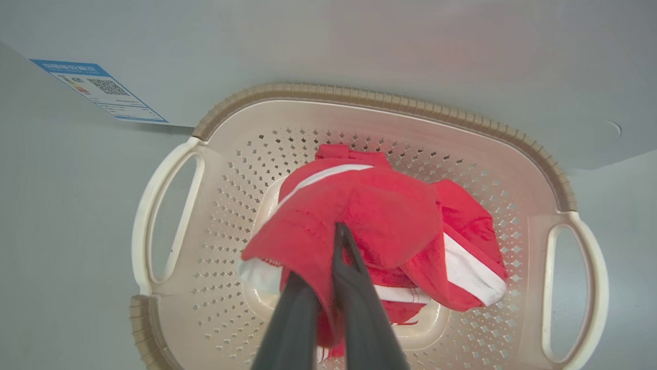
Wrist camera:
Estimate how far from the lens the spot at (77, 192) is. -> Roughly 29.7 centimeters.
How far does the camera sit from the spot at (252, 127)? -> Looks like 20.7 centimeters.
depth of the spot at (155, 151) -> It's roughly 30.6 centimeters from the lens.
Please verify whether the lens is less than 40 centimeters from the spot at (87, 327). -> yes
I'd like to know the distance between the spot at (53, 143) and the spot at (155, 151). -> Best guess: 13.2 centimeters.
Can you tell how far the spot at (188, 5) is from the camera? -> It's about 13.2 centimeters away.
